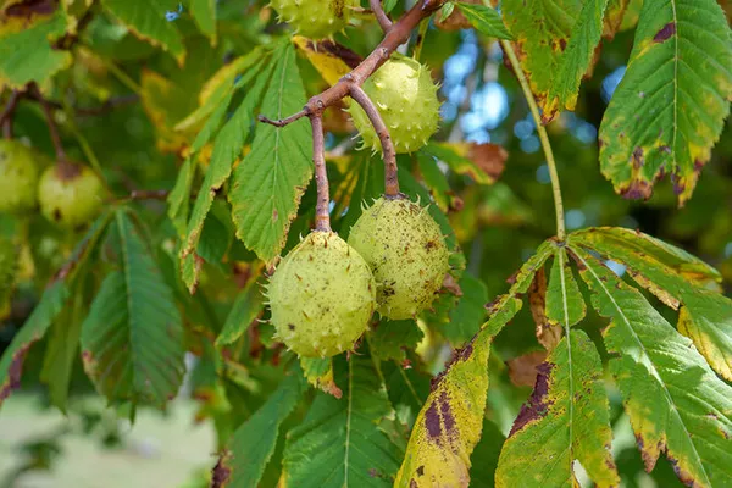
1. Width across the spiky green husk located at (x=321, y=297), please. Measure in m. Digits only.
0.050
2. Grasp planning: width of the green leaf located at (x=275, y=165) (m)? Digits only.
0.031
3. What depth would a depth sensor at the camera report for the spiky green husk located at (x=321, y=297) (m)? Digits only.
0.441
